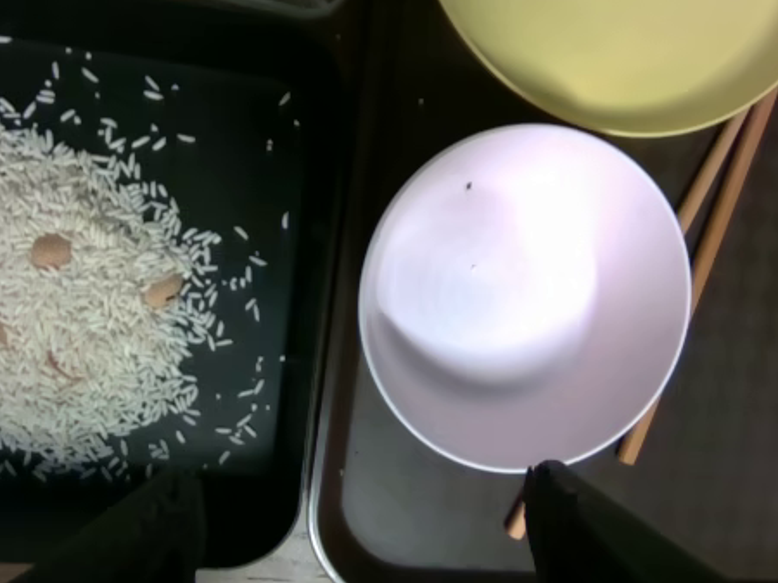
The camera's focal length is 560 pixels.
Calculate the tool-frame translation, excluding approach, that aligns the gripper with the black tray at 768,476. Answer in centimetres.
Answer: 19.5 centimeters right, 12.3 centimeters down
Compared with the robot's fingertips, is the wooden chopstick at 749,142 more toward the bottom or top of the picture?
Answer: Top
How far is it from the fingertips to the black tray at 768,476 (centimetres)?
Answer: 26.5 centimeters
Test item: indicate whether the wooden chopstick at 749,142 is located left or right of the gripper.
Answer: Right
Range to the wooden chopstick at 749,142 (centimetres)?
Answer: 24.4 centimeters
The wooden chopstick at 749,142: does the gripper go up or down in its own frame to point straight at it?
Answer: Up
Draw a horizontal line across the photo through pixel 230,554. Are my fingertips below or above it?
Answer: Above
